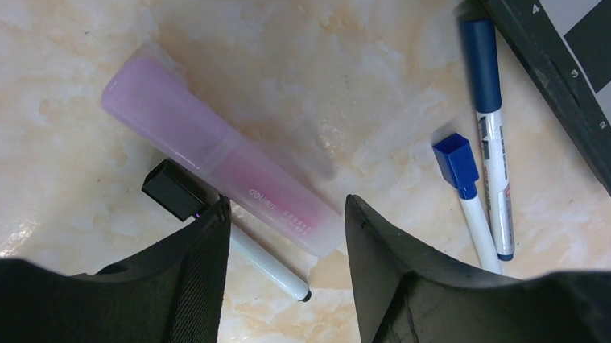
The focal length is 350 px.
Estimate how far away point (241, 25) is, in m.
0.13
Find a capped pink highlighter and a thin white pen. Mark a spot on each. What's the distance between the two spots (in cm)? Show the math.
Capped pink highlighter: at (209, 146), depth ≈ 13.2 cm
Thin white pen: at (266, 262), depth ≈ 16.6 cm
Difference in the image plane ≈ 5.7 cm
Depth difference = 16.6 − 13.2 = 3.4 cm
Total distance = √(difference in the image plane² + depth difference²) = √(5.7² + 3.4²) = 6.6 cm
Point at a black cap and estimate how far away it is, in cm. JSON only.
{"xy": [175, 191], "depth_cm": 13.8}
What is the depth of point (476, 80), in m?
0.15
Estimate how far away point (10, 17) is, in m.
0.11
